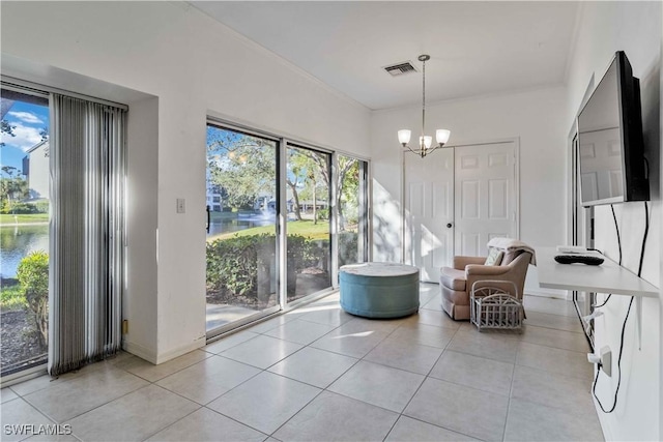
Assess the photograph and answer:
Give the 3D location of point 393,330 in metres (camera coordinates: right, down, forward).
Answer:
(0.61, 1.09, 3.45)

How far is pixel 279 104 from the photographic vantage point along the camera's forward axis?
3.92 metres

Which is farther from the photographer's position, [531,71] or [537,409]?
[531,71]

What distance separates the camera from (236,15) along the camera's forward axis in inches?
120

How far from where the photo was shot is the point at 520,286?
3.63 m

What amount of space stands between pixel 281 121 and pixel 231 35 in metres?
0.97

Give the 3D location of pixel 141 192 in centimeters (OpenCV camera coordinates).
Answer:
(-154, -24, 282)

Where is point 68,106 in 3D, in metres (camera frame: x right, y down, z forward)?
(-1.92, -0.84, 2.54)

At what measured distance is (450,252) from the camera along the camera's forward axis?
5.43m

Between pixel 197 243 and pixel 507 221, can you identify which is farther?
pixel 507 221

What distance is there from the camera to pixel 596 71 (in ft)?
7.89

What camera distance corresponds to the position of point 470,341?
3.16 m

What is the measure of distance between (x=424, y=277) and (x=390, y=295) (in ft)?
6.90

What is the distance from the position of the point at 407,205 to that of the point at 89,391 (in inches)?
186

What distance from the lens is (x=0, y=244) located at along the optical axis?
7.64 ft

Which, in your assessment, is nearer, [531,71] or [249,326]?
[249,326]

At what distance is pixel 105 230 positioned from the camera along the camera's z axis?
280 cm

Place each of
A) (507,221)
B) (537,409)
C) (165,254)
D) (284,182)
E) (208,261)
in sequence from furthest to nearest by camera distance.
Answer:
1. (507,221)
2. (284,182)
3. (208,261)
4. (165,254)
5. (537,409)

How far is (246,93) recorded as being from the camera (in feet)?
11.4

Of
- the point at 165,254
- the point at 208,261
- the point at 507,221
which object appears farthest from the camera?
the point at 507,221

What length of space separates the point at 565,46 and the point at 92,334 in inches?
203

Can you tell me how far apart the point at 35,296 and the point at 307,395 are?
2069 mm

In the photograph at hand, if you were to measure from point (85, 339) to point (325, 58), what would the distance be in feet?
11.6
